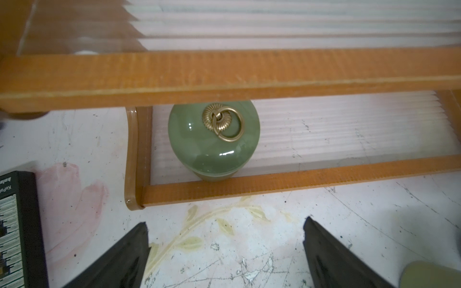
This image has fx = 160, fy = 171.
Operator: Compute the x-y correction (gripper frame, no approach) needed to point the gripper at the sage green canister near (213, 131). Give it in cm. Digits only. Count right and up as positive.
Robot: (-1.0, 4.1)
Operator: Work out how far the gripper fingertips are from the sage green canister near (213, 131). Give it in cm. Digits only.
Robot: 6.1
